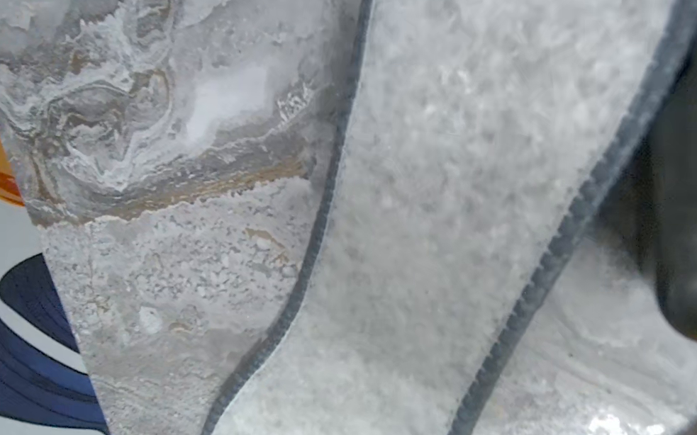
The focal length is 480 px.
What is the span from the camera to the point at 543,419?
11.5 cm

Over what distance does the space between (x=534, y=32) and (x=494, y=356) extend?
0.072 metres

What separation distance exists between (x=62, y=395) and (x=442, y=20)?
0.238 metres

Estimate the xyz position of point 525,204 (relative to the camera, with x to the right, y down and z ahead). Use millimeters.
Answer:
(41, -3, 107)

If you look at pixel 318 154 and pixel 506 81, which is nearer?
pixel 506 81

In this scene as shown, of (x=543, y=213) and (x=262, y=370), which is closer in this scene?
(x=543, y=213)

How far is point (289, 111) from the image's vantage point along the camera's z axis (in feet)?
0.447

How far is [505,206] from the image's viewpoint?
109 millimetres

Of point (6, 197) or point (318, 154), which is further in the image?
point (6, 197)

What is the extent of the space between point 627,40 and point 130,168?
152mm

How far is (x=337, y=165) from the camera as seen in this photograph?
13.1 centimetres

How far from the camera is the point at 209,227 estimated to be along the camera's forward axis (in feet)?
0.522

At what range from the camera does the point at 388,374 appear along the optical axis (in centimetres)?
13.3

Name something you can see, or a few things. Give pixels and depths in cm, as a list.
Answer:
- pale insole [471, 154]: 11.1 cm

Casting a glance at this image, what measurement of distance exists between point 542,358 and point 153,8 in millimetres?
144

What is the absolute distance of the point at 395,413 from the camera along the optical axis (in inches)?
5.27

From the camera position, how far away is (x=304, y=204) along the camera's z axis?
0.457 ft

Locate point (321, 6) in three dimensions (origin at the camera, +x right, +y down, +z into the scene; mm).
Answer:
(-6, -49, 126)
